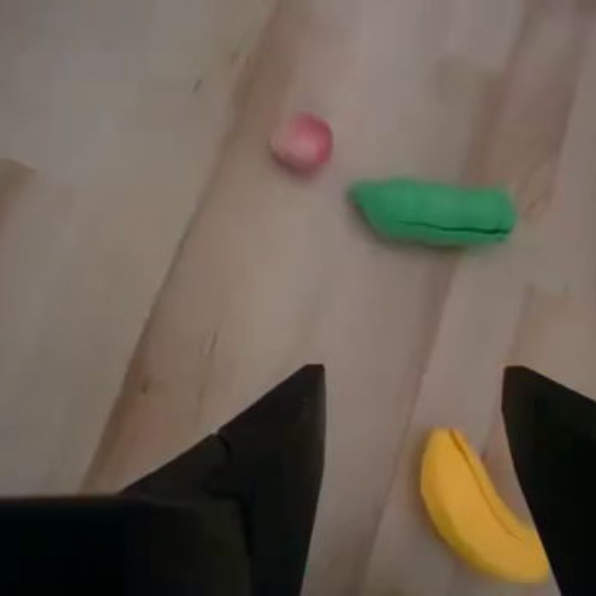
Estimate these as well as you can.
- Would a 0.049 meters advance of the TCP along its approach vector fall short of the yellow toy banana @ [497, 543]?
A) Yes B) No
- A
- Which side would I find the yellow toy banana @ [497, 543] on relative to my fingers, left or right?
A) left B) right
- B
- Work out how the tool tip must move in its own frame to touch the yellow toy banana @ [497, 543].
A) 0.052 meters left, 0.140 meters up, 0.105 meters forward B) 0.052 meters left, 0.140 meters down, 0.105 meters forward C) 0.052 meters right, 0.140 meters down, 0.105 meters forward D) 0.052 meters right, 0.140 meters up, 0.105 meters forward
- C
